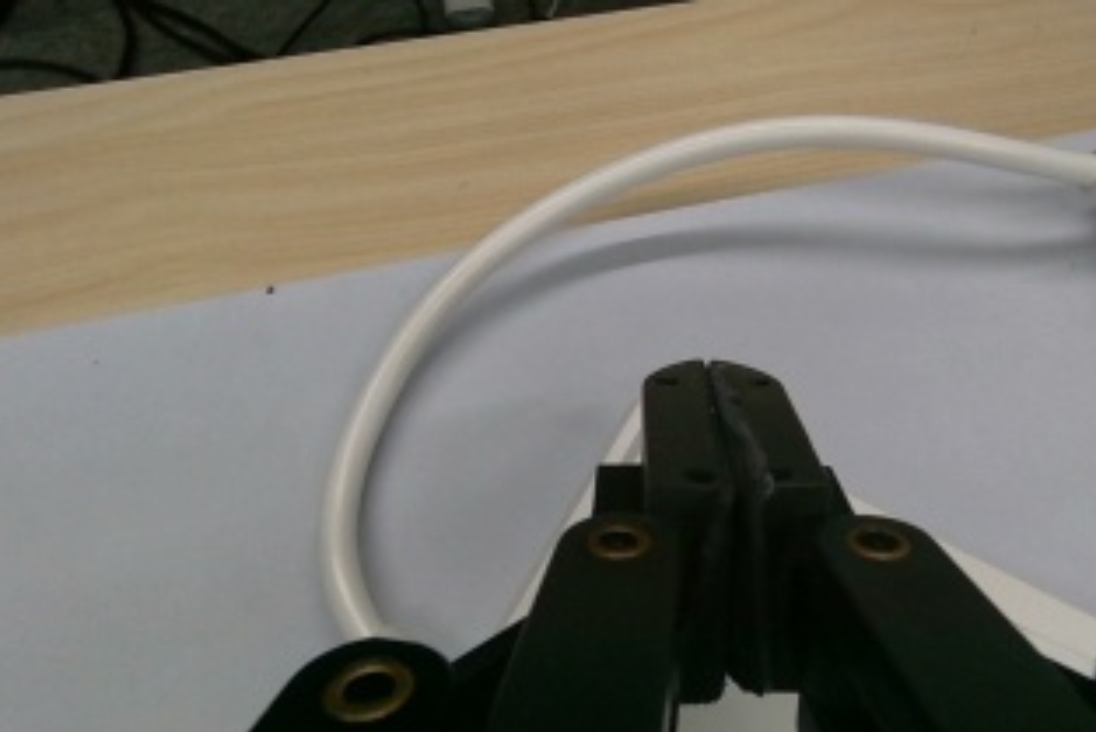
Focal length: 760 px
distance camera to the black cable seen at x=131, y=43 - 106 cm
